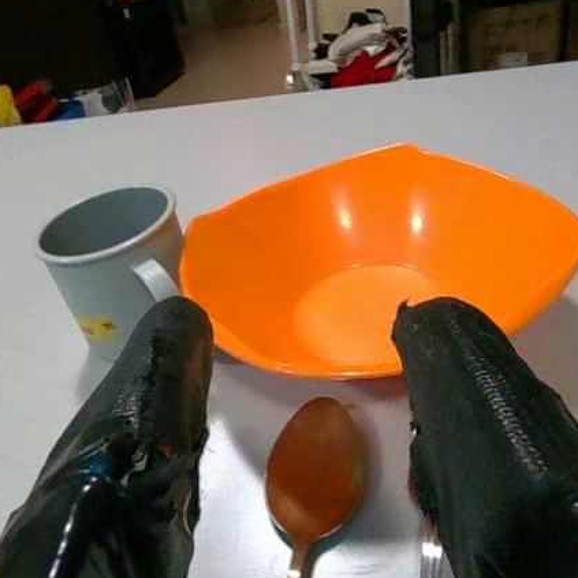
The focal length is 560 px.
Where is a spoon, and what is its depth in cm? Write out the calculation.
Pixel: (316, 472)
Edges: (318, 398), (318, 556)
Size in pixels = 556 - 398 = 158 px
True size ≈ 6.7 cm
Depth = focal length * true size / size in pixels = 560 * 6.7 / 158 = 23.7 cm
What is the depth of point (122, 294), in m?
0.29
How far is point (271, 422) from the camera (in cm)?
26.6
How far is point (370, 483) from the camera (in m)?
0.23
